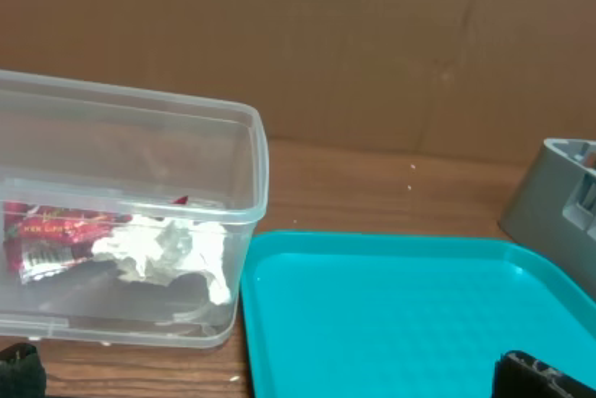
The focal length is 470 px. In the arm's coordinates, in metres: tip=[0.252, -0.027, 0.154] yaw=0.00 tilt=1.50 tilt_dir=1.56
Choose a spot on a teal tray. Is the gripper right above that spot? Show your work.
Teal tray: pixel (386, 316)
Going straight down, the gripper lands: below the image
Offset right in the image ~ 0.121 m
Offset up in the image ~ 0.205 m
Image right, in the arm's axes = (cos(yaw), sin(yaw)) = (cos(0.00), sin(0.00)) = (1.000, 0.000)
Image up, in the arm's axes = (-sin(yaw), cos(yaw)) = (0.000, 1.000)
Move = offset right * image right + offset up * image up = 0.121 * (1.000, 0.000) + 0.205 * (0.000, 1.000) = (0.121, 0.205) m
Target = tip + move = (0.252, -0.027) + (0.121, 0.205) = (0.373, 0.178) m
Length of the move = sqrt(0.121**2 + 0.205**2) = 0.238 m
Lined up (within 0.02 m)? 0.238 >= 0.02, so no
